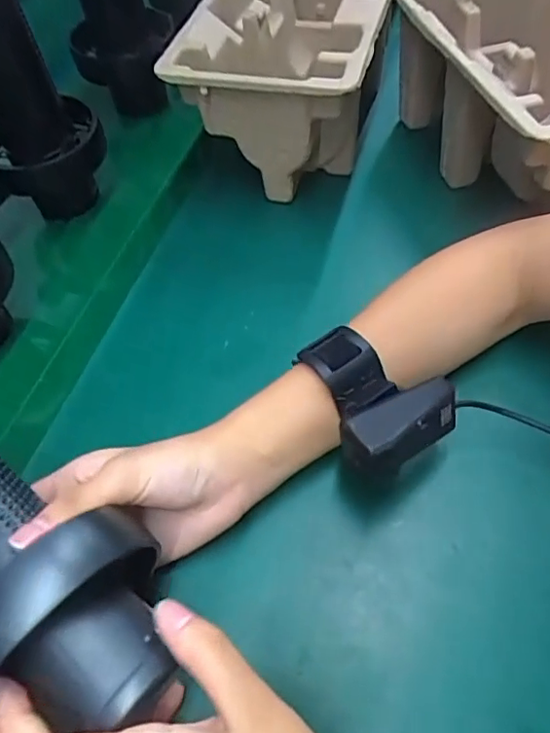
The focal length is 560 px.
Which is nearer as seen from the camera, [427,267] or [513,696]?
[513,696]

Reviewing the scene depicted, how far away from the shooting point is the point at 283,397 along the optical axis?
311mm

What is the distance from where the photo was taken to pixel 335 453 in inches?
12.77

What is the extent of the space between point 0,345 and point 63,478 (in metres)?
0.199

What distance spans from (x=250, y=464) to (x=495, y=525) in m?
0.143

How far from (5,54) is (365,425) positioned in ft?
1.140

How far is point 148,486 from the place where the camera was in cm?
26.2

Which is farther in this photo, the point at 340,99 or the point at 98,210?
the point at 98,210

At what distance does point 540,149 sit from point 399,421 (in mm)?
200

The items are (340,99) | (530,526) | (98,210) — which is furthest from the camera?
(98,210)

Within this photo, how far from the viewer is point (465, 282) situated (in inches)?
13.40

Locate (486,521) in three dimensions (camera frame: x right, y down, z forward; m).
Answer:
(0.120, 0.088, 0.309)

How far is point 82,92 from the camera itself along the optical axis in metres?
0.556

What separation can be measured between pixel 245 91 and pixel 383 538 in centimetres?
30.2

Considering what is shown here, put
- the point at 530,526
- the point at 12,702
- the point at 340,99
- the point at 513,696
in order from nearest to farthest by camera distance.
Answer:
the point at 12,702, the point at 513,696, the point at 530,526, the point at 340,99

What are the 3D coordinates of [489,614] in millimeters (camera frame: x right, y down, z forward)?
(112, 130, 284)

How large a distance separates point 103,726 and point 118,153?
53.4 cm

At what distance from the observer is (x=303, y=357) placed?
1.046 feet

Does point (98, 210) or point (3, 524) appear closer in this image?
point (3, 524)

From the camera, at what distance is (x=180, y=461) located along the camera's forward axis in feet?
0.905

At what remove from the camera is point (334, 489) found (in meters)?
0.321

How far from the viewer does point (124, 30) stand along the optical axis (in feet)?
1.688

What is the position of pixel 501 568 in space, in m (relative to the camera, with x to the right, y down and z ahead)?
(0.123, 0.109, 0.295)
